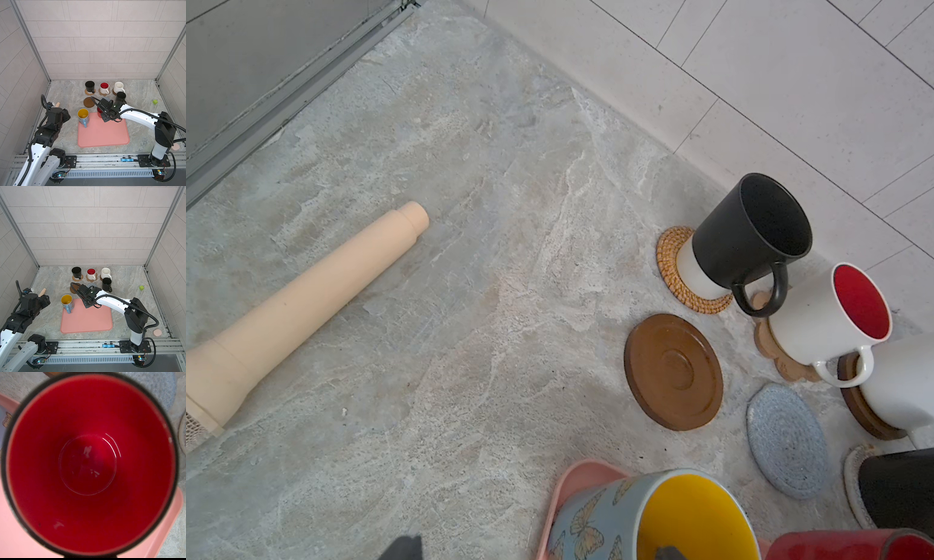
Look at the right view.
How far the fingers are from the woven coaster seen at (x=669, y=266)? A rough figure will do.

approx 16 in

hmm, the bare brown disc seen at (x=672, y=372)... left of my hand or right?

Going by the photo, right.

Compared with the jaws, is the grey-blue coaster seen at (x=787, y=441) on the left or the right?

I'm going with right.

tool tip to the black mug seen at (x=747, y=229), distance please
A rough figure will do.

Something like 14 in.

